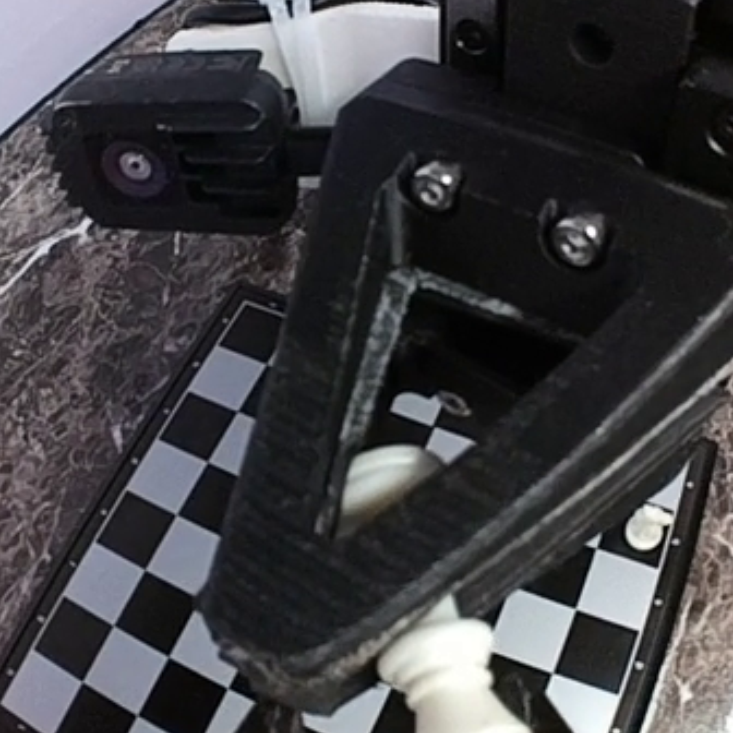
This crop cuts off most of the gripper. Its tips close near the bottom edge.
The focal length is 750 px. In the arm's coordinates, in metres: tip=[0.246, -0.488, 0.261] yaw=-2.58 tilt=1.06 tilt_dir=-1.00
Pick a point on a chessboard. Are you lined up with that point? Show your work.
Chessboard: at (112, 688)
Where the gripper would land, going straight down: (400, 723)
Offset right in the image ~ -0.134 m
Offset up in the image ~ 0.037 m
Image right, in the arm's axes = (cos(yaw), sin(yaw)) = (cos(-2.58), sin(-2.58)) = (-0.846, -0.533)
Image up, in the arm's axes = (-sin(yaw), cos(yaw)) = (0.533, -0.846)
Move = offset right * image right + offset up * image up = -0.134 * (-0.846, -0.533) + 0.037 * (0.533, -0.846) = (0.133, 0.040) m
Goal = tip + move = (0.246, -0.488) + (0.133, 0.040) = (0.379, -0.448) m
Length of the move = sqrt(0.133**2 + 0.040**2) = 0.139 m
Lined up (within 0.02 m)? 0.139 >= 0.02, so no
